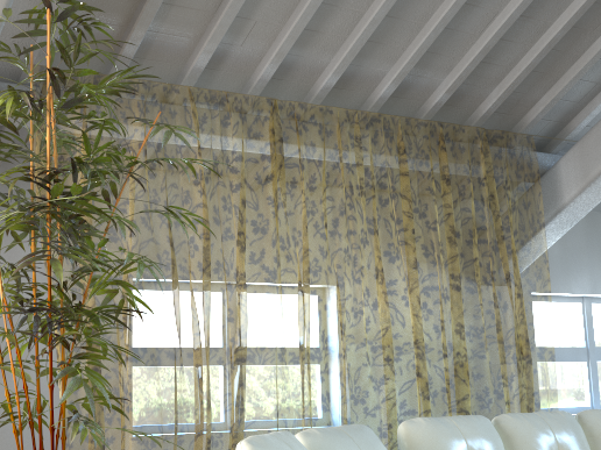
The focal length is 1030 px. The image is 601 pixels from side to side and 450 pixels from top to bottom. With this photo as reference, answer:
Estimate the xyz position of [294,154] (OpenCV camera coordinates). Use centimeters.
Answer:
(-7, -77, 1109)

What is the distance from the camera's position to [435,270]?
37.7ft

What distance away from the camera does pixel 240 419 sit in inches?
527

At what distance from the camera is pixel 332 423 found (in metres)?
10.7

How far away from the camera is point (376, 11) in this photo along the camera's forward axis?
566cm

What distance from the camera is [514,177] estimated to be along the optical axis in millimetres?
11712

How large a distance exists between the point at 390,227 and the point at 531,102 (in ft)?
14.8

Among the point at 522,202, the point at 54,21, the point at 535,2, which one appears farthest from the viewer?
the point at 522,202

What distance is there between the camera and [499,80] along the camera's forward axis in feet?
21.8

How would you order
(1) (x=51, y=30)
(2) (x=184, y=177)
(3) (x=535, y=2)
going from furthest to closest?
1. (2) (x=184, y=177)
2. (3) (x=535, y=2)
3. (1) (x=51, y=30)

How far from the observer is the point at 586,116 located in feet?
23.5

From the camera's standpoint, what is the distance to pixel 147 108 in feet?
35.3

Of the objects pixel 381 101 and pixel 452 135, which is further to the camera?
pixel 452 135

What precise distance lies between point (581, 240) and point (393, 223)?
2.11 meters

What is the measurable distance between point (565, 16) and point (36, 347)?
388 centimetres

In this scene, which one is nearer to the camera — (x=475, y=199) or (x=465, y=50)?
(x=465, y=50)

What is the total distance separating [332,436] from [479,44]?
11.1 ft

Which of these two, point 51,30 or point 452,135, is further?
point 452,135

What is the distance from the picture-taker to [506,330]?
37.9ft

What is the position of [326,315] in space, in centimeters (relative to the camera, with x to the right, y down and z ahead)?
(27, 93, 1073)

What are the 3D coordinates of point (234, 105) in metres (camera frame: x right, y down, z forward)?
(-0.70, -1.28, 10.93)

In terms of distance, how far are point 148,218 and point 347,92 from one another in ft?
13.9

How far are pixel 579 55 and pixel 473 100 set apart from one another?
726mm
